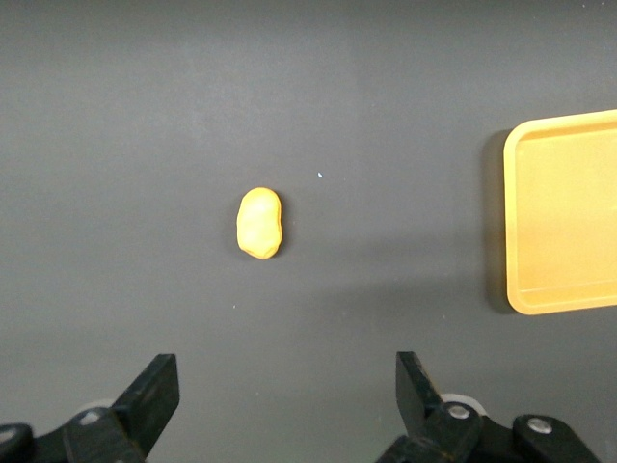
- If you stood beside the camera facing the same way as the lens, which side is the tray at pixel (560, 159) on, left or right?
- right
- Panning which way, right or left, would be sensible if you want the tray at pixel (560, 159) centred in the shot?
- right
